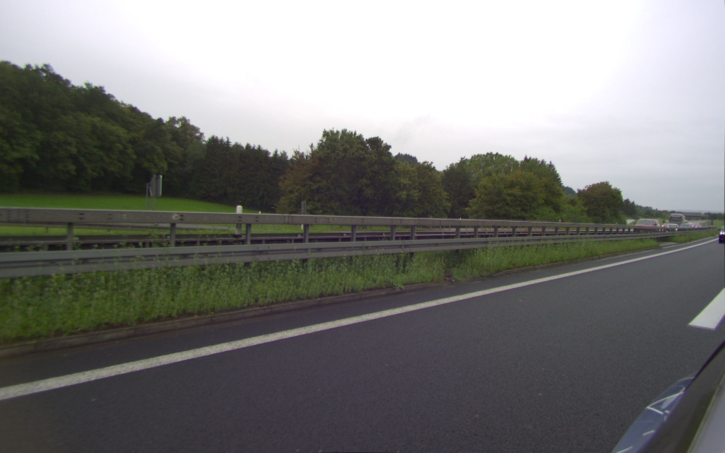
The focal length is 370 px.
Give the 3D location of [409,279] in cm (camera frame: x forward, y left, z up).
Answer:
(873, -121, -129)

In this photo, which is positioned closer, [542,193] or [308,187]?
[308,187]

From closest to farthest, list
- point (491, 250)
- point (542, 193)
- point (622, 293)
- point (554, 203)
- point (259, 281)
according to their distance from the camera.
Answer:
point (259, 281)
point (622, 293)
point (491, 250)
point (542, 193)
point (554, 203)

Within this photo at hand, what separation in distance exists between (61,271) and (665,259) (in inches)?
802

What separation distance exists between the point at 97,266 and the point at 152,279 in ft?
2.36

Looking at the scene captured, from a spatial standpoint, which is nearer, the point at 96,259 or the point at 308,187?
the point at 96,259

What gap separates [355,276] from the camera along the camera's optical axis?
8020 mm

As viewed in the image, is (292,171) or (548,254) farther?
(292,171)

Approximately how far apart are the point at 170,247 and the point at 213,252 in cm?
70

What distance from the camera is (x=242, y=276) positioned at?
6809 millimetres

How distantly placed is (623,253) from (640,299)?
1457cm

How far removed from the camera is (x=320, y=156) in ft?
118

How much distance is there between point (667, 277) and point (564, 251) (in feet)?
14.2

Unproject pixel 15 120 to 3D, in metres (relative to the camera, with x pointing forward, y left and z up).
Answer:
(72.06, 65.81, 18.76)

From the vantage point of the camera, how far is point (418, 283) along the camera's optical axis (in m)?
8.75

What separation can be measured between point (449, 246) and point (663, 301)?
4.82m

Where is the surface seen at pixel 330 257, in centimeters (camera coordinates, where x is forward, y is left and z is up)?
(830, 60, -75)

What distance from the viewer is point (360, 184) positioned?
36.1 m

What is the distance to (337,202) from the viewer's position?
37100 millimetres

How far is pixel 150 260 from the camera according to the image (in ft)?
18.7

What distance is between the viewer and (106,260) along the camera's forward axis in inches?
212

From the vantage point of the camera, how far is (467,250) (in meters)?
11.8

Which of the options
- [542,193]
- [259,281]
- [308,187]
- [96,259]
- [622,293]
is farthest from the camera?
[542,193]
